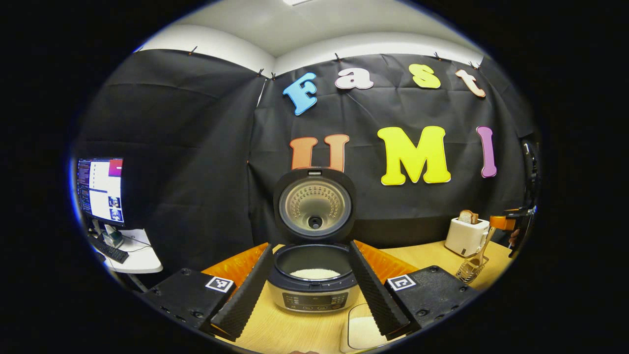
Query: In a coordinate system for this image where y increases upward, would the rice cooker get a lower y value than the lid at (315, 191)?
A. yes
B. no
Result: A
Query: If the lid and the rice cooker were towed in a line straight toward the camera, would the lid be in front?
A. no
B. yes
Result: A
